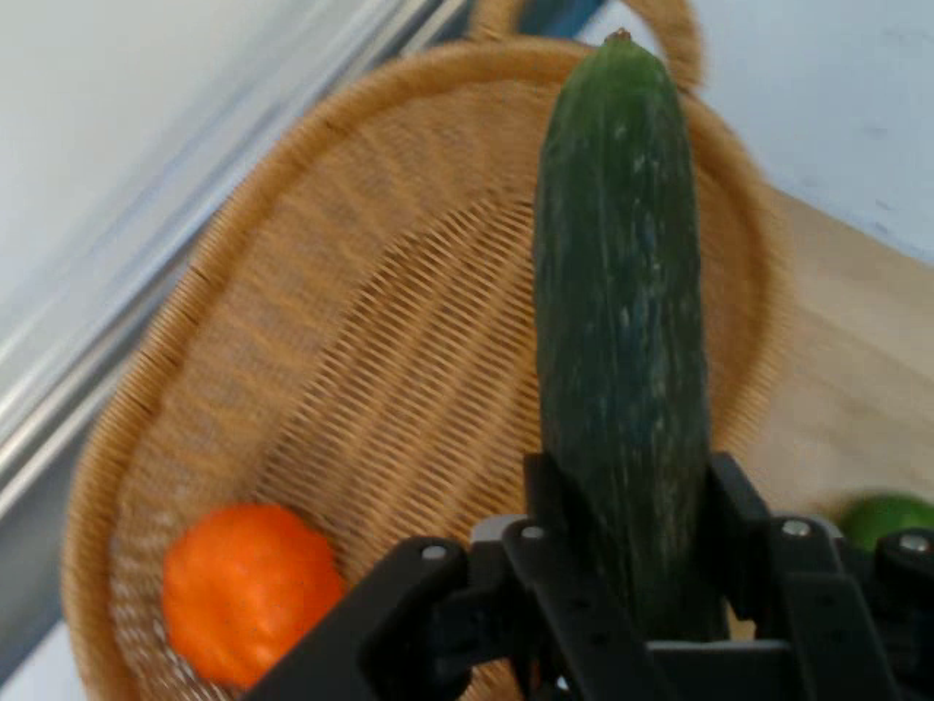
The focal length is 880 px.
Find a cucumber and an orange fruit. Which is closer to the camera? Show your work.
Cucumber: pixel (620, 323), depth ≈ 15.6 cm
Orange fruit: pixel (245, 589), depth ≈ 36.7 cm
Comparison: 15.6 < 36.7
Answer: cucumber
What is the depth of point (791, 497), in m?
0.39
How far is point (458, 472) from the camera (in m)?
0.42
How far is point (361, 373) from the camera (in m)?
0.45
